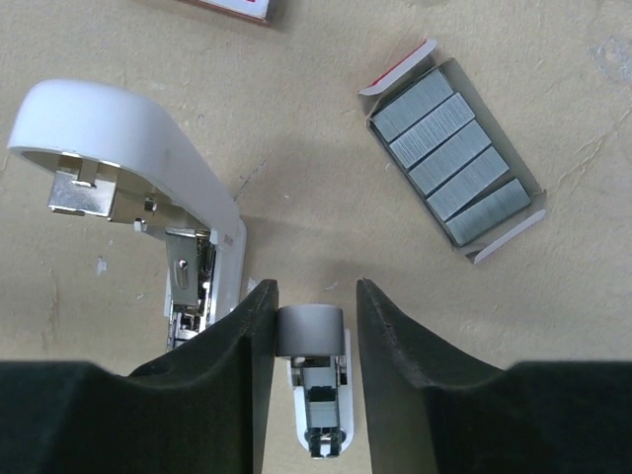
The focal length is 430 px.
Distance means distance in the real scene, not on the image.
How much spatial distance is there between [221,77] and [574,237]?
0.169m

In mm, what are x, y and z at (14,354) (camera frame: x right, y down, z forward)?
(-150, 58, 212)

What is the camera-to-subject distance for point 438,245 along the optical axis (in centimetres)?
19.1

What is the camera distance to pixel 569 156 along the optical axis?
18.1 cm

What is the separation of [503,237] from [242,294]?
0.118 meters

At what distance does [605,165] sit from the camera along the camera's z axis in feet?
0.595

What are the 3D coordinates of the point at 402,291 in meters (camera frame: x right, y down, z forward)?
(0.040, 0.025, 0.196)

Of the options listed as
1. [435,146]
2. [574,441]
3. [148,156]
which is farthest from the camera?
[435,146]

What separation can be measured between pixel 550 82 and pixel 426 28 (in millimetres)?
57

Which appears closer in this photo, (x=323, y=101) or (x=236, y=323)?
(x=236, y=323)

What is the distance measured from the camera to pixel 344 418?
193 millimetres

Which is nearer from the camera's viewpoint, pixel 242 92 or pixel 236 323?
pixel 236 323

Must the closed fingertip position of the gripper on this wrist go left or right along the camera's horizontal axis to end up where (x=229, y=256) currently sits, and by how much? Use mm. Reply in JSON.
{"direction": "left", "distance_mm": 35}

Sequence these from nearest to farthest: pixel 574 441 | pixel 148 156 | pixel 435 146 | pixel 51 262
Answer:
pixel 574 441
pixel 148 156
pixel 435 146
pixel 51 262

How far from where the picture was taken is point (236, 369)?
0.248ft

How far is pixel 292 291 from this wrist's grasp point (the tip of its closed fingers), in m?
0.051

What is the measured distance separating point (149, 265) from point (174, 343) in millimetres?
42

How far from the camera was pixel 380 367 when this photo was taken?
8.2 centimetres

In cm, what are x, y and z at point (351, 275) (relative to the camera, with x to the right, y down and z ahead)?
(1.6, 1.7, 19.5)

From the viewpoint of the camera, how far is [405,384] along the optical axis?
60 mm

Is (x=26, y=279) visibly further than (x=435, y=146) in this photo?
Yes

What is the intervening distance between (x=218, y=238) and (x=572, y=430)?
125 mm

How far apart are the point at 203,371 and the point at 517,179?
0.155m

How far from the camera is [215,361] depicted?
3.05 inches

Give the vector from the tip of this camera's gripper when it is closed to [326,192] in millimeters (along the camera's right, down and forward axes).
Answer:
(4, -37, 40)

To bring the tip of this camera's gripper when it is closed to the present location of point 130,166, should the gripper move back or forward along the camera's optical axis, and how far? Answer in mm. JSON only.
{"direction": "back", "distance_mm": 69}

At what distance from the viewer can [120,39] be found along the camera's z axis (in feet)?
0.597
